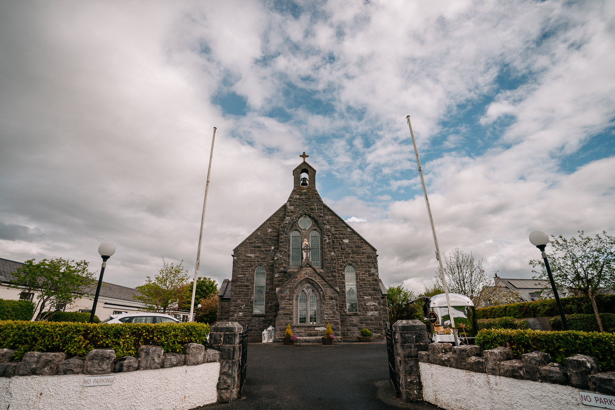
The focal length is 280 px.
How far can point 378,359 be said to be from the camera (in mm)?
11633

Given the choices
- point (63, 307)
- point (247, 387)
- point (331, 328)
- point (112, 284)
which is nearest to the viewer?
point (247, 387)

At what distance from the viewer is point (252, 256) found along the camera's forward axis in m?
22.7

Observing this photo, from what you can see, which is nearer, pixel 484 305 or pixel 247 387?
pixel 247 387

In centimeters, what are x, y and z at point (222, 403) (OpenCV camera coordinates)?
(-198, 462, 658)

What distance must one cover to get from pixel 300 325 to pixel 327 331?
1.96 m

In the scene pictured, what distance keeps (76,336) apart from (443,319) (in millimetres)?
15755

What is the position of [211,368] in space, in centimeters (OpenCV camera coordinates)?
(-222, 380, 657)

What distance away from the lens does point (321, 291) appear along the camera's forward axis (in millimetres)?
19547

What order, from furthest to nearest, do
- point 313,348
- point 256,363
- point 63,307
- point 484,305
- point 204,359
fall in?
1. point 484,305
2. point 63,307
3. point 313,348
4. point 256,363
5. point 204,359

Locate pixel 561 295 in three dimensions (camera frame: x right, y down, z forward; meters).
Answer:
(16.46, 5.87, 18.36)

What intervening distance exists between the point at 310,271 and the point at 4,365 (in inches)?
630

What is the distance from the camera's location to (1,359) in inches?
208

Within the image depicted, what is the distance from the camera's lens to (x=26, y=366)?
526cm

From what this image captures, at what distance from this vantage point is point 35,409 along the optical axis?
5.20m

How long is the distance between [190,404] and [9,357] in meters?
3.49

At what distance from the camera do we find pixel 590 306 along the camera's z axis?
15680mm

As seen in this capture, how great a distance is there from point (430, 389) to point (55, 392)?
7614 millimetres

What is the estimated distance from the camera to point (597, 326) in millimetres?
14781

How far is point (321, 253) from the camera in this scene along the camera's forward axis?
73.3ft

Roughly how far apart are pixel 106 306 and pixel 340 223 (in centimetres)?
3463

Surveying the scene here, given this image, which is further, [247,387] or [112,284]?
[112,284]

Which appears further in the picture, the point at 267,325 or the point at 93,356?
the point at 267,325
